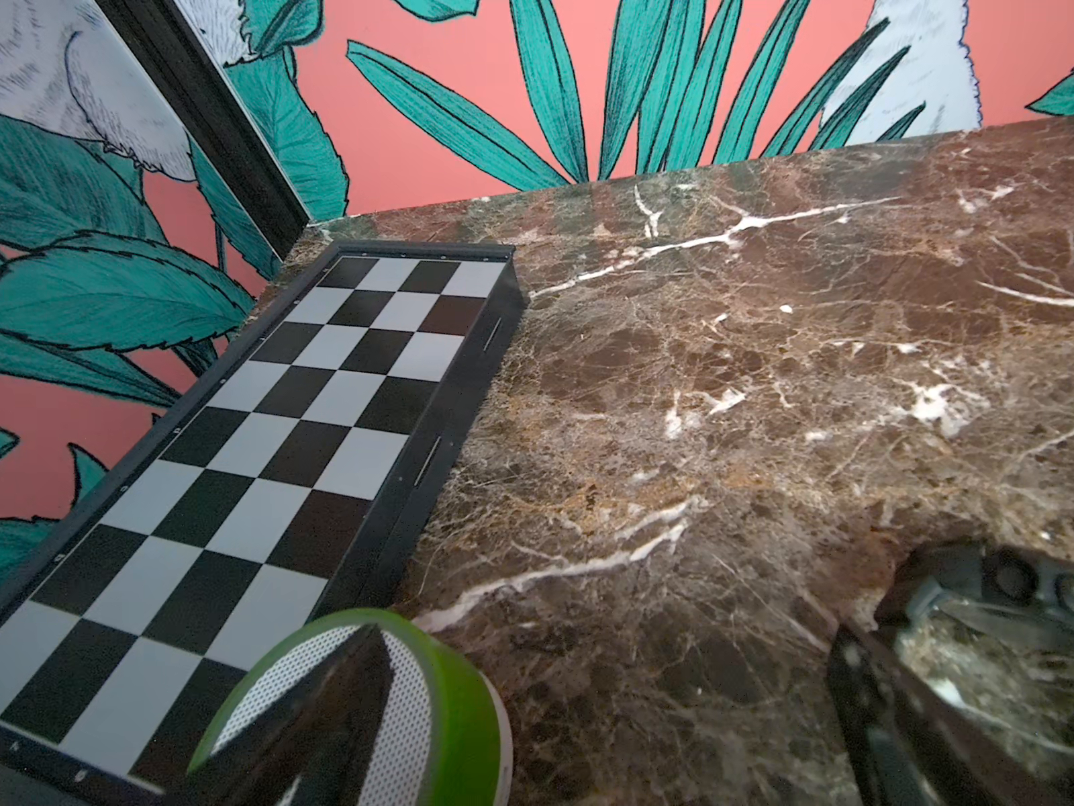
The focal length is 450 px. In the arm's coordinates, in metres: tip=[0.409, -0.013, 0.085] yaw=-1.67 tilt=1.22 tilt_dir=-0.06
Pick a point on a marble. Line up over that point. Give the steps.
Marble: at (842, 356)
Where the gripper would land: (633, 716)
Offset right in the image ≈ 0.114 m
Offset up in the image ≈ 0.140 m
Image right, in the arm's axes = (cos(yaw), sin(yaw)) = (cos(-1.67), sin(-1.67)) = (-0.099, -0.995)
Image up, in the arm's axes = (-sin(yaw), cos(yaw)) = (0.995, -0.099)
Move = offset right * image right + offset up * image up = 0.114 * (-0.099, -0.995) + 0.140 * (0.995, -0.099) = (0.128, -0.127) m
Goal = tip + move = (0.409, -0.013) + (0.128, -0.127) = (0.537, -0.140) m
Length of the move = sqrt(0.128^2 + (-0.127)^2) = 0.180 m
Lined up before the move (within 0.02 m)? 0.180 >= 0.02, so no
